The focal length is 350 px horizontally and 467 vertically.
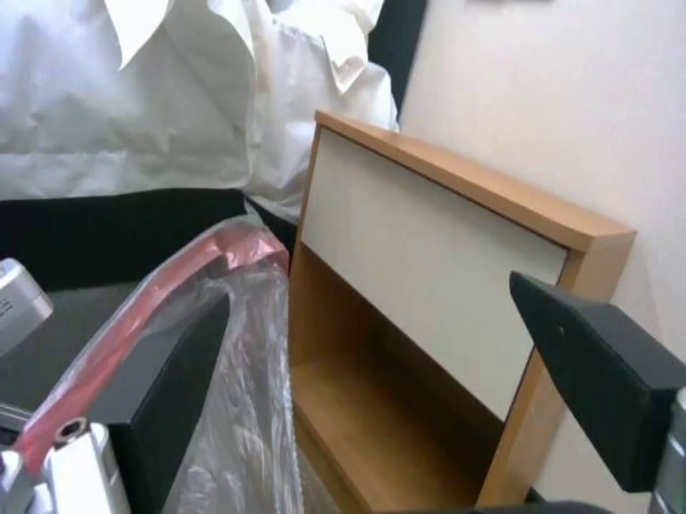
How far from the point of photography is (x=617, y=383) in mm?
77

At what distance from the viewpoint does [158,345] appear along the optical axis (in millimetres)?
93

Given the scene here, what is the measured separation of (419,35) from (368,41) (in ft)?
0.403

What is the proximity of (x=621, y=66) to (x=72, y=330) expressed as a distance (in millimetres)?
883

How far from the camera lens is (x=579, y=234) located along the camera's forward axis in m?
0.306

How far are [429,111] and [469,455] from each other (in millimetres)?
550

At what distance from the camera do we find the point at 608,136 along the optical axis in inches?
21.96

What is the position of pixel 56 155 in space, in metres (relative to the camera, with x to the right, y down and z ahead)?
(-0.314, -0.085, 0.375)

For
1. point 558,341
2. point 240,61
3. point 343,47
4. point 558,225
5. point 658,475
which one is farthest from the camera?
point 343,47

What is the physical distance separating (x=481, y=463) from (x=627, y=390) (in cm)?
64.9

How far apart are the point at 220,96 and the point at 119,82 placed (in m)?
0.109

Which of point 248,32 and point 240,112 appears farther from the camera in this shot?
point 240,112

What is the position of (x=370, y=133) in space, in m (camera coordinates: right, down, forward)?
(0.036, -0.130, 0.478)

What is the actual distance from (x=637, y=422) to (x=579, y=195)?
2.064 feet

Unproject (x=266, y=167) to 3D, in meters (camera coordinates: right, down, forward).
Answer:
(-0.129, -0.115, 0.578)

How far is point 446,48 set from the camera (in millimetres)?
751

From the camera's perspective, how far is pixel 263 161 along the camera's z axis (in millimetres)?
568

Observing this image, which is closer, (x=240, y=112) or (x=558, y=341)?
(x=558, y=341)

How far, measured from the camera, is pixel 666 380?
2.77 inches

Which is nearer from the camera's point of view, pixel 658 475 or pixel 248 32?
pixel 658 475

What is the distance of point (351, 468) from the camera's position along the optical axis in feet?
1.885

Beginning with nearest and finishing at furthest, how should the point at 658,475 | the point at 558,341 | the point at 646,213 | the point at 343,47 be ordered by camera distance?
1. the point at 658,475
2. the point at 558,341
3. the point at 646,213
4. the point at 343,47

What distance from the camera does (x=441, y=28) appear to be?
0.757 metres
